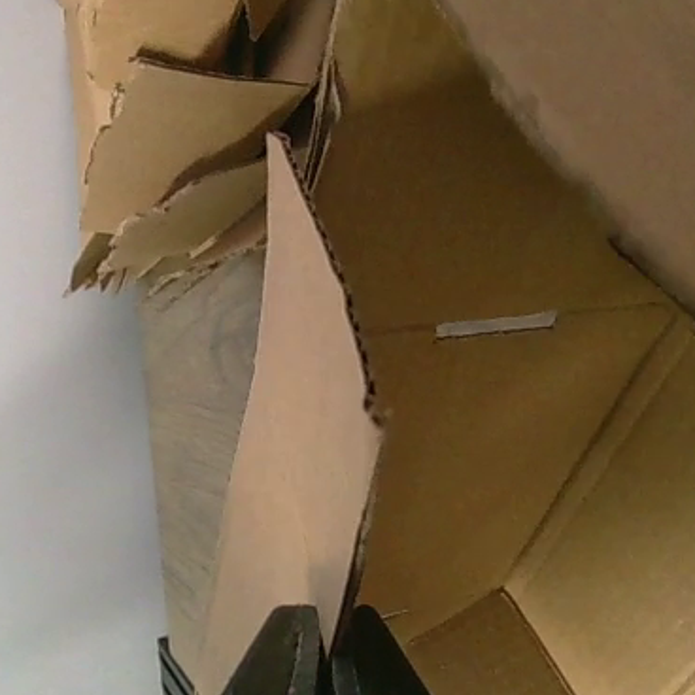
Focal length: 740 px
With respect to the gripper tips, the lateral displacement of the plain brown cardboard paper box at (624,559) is 7.5 centimeters right.
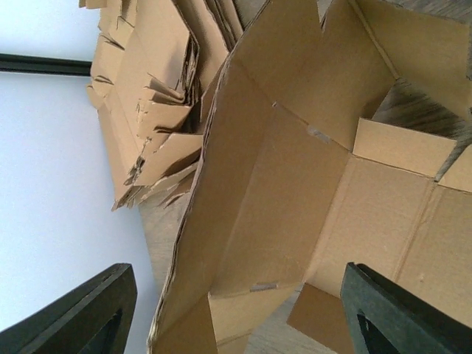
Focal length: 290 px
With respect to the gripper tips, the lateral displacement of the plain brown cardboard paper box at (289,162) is 2.8 centimeters right.
